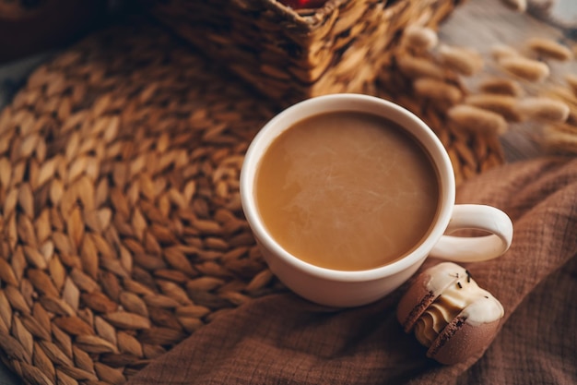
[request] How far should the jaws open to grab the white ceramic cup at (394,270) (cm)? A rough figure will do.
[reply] ~12 centimeters
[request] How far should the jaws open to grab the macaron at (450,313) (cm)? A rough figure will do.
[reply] ~4 centimeters
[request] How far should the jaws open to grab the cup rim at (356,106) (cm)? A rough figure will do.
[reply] ~10 centimeters
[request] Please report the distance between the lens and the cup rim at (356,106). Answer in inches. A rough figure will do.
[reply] ~16 inches
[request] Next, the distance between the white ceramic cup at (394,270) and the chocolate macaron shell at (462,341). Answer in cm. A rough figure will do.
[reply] ~4 centimeters
